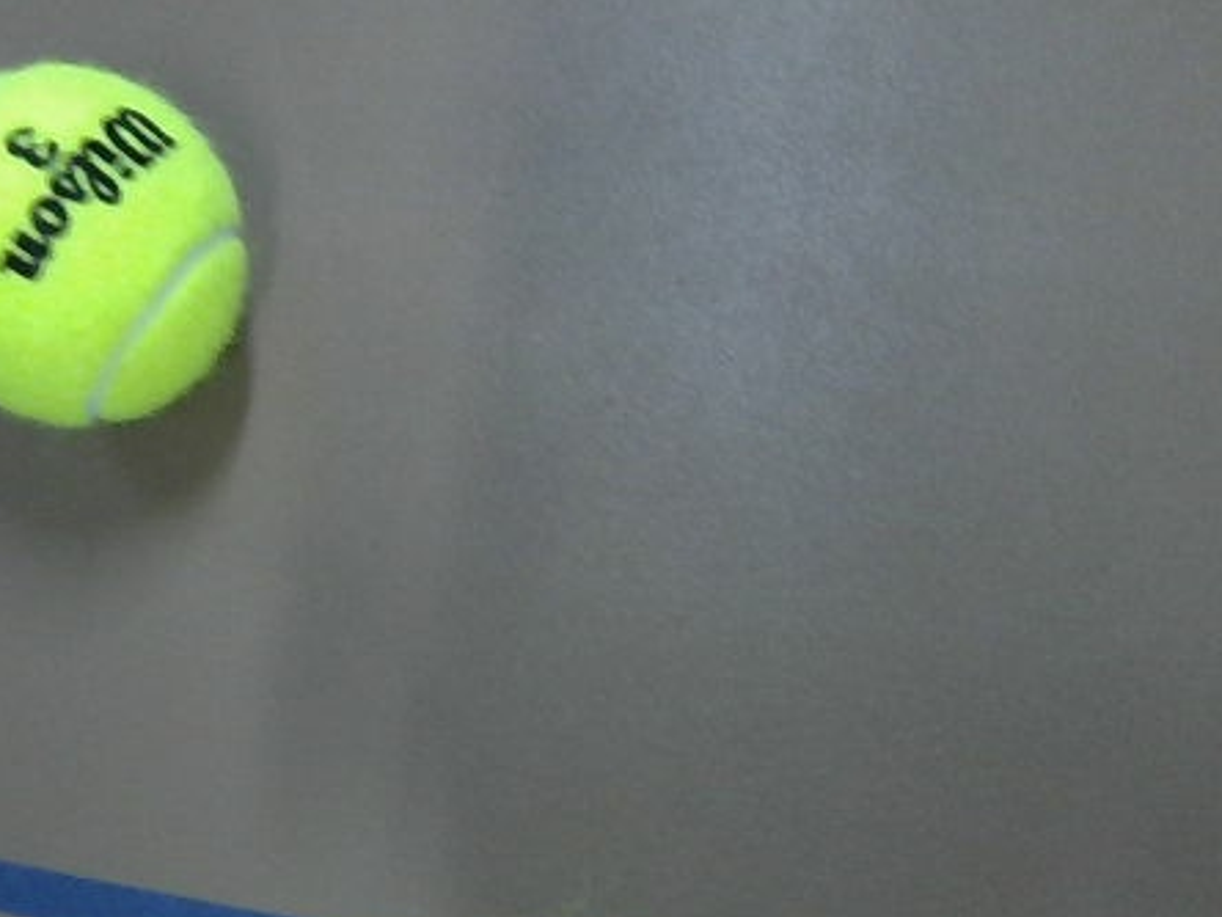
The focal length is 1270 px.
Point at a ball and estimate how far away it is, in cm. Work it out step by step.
Location: (61, 213)
Edges: (39, 63), (87, 426)
Apparent size = √((87 - 39)² + (426 - 63)²) = 366 px
Physical size ≈ 6.8 cm
Distance = focal length × physical size / apparent size = 1270 × 6.8 / 366 = 23.6 cm
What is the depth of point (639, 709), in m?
0.258
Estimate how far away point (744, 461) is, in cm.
26.6
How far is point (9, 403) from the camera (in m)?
0.248
